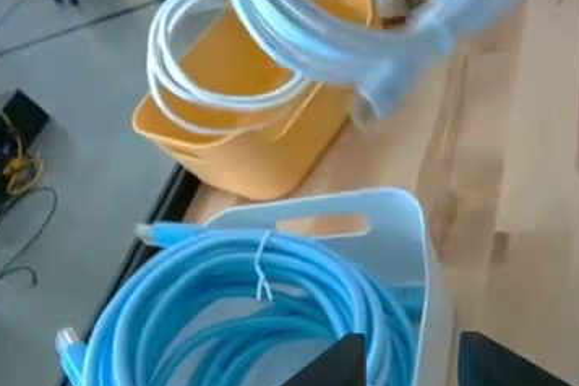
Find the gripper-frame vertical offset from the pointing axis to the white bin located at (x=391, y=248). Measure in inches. 1.5 in down
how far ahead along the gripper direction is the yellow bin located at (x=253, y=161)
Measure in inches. 11.3 in
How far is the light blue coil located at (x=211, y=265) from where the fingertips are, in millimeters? 176 mm
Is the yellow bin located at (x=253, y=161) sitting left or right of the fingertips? left
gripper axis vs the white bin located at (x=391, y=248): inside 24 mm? no
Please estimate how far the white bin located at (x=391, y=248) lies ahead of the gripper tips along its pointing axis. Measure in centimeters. 18.2 cm
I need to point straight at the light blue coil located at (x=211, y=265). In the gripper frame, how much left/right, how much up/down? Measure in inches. 3.3 in to the left, then 1.4 in down
